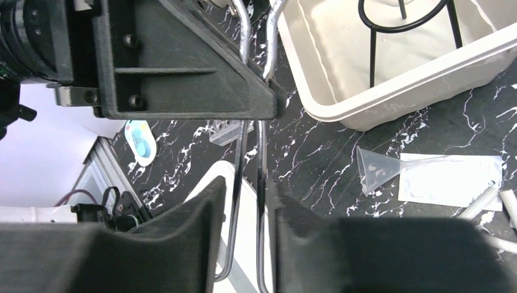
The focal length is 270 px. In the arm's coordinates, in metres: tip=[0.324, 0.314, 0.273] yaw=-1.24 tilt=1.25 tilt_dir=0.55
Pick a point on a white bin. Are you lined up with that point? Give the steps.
White bin: at (426, 71)
Where the gripper would land if it went straight down: (352, 211)
Gap right in the picture ≈ 0.104 m
Gap up in the picture ≈ 0.094 m
Picture right, in the arm's axes = (cos(yaw), sin(yaw)) = (cos(-1.24), sin(-1.24)) = (0.325, -0.946)
Picture up, in the arm's axes = (-sin(yaw), cos(yaw)) = (0.946, 0.325)
Move = gap right · picture right + gap up · picture up = 0.104 · (0.325, -0.946) + 0.094 · (0.946, 0.325) = (0.123, -0.068) m
Goal = tip + move = (0.324, 0.314) + (0.123, -0.068) = (0.447, 0.246) m
Length of the move = √(0.123² + (-0.068)²) = 0.141 m
Lined up (within 0.02 m)? 0.141 ≥ 0.02, so no
